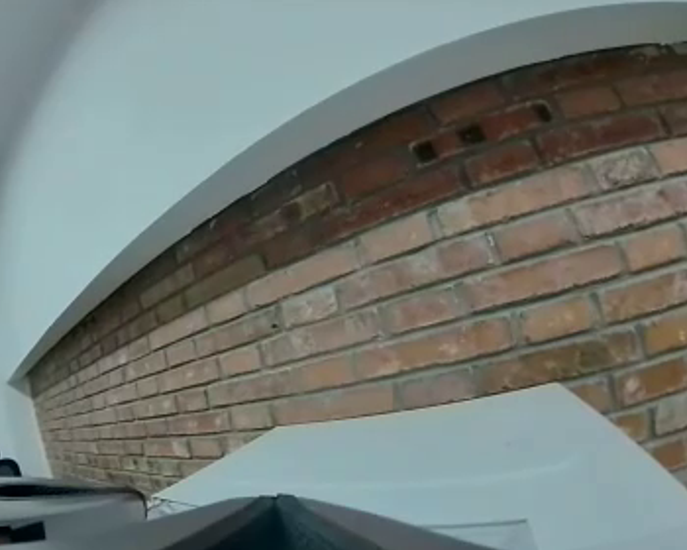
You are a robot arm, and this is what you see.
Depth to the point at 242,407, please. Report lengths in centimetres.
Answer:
approximately 53.9cm
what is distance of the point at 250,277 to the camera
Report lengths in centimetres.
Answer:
approximately 56.9cm
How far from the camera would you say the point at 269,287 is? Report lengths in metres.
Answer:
approximately 0.550m
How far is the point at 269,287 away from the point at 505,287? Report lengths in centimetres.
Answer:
approximately 39.1cm
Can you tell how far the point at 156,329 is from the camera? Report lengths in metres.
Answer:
approximately 0.662m
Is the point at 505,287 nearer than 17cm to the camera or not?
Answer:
no
